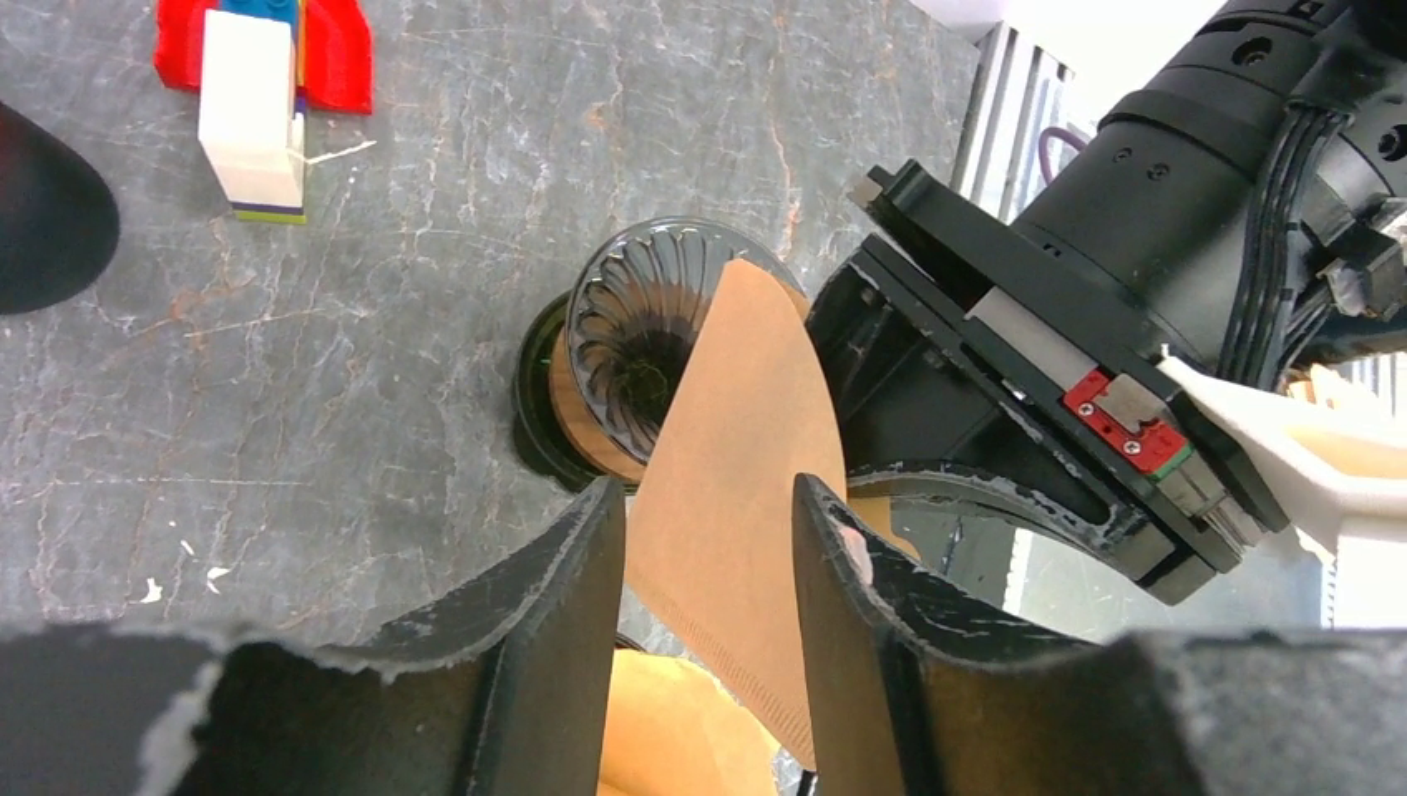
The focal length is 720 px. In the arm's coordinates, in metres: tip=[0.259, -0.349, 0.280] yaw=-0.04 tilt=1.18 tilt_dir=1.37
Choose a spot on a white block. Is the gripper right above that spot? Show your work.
White block: at (251, 128)
Going straight down, the gripper lands at: (536, 555)
Error right in the picture ≈ -0.142 m
Error up in the picture ≈ 0.175 m
Picture right, in the arm's axes = (cos(yaw), sin(yaw)) = (cos(-0.04), sin(-0.04)) = (0.999, -0.040)
Picture up, in the arm's axes = (-sin(yaw), cos(yaw)) = (0.040, 0.999)
Move = error right × picture right + error up × picture up = -0.142 × (0.999, -0.040) + 0.175 × (0.040, 0.999) = (-0.135, 0.181) m
Goal = tip + move = (0.259, -0.349) + (-0.135, 0.181) = (0.124, -0.168) m
Length of the move = √((-0.135)² + 0.181²) = 0.226 m
Lined up (within 0.02 m)? 0.226 ≥ 0.02, so no
